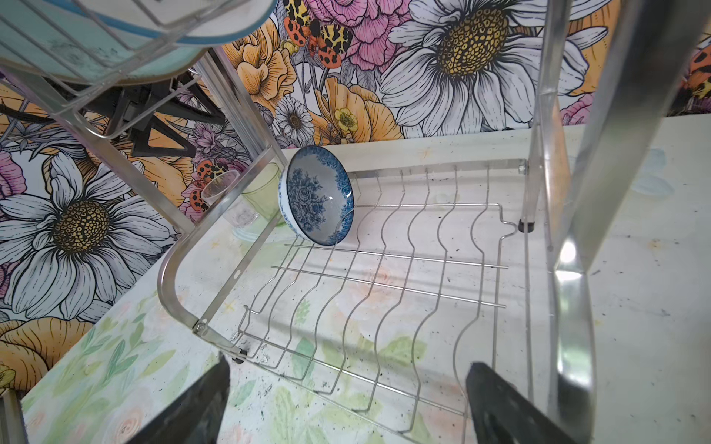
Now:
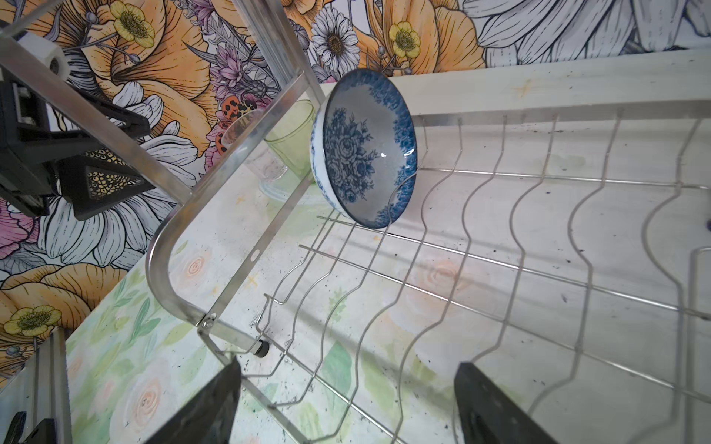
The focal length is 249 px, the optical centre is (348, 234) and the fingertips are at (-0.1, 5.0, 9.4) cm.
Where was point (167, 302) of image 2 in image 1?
[171, 307]
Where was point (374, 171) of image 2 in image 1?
[324, 209]
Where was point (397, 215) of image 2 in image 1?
[342, 237]
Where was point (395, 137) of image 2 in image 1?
[337, 186]
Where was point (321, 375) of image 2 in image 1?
[292, 364]
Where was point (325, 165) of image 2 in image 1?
[289, 206]
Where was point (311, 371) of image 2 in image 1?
[283, 363]
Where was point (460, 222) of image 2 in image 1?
[380, 237]
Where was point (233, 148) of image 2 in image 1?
[221, 198]
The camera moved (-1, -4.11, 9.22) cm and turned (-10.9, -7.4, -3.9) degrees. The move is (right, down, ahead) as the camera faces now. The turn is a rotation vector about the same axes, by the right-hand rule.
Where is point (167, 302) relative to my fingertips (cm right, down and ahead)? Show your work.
In image 1: (171, 307)
Lens distortion: small
With the camera's turn undone = (171, 307) rotated by (10.9, 7.4, 3.9) degrees = (218, 244)
Shift in y = 244 − 302 = -58 px
Pixels from centre = 244 − 234 = 10 px
Depth = (focal length × move down − pixels from centre × move ahead) ÷ shift = (249 × (-4.11) − 10 × 9.22) ÷ (-58) = (-1023.39 − 92.2) ÷ (-58) = -1115.59 ÷ (-58) = 19.2 cm
Right of the camera ≈ -13.9 cm
Down from the camera ≈ 4.8 cm
Offset = (right, down, depth) − fingertips = (-13.9, 4.8, 19.2) − (-0.1, 5.0, 9.4) = (-13.8, -0.2, 9.8) cm
Would closing now pinch that exact spot? no
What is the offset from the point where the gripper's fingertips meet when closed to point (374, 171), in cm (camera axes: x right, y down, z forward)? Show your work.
In image 1: (324, 209)
Lens distortion: small, but non-square pixels can throw off triangulation
Depth by eye ≈ 26.0 cm
Right of the camera ≈ 2.7 cm
Down from the camera ≈ -6.2 cm
Offset = (right, down, depth) − fingertips = (2.7, -6.2, 26.0) − (-0.1, 5.0, 9.4) = (2.8, -11.2, 16.6) cm
Would closing now pinch that exact spot? no
